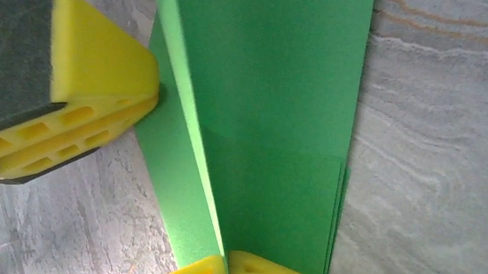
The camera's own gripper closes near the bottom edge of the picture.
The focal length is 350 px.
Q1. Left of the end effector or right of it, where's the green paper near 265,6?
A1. right

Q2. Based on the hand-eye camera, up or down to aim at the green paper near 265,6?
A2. up

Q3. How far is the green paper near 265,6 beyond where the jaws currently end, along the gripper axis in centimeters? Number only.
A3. 3.3

